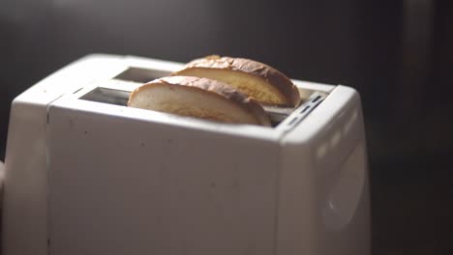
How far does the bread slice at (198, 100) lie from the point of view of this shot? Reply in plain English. As far as I can tell, the bread slice at (198, 100) is 0.769 meters from the camera.
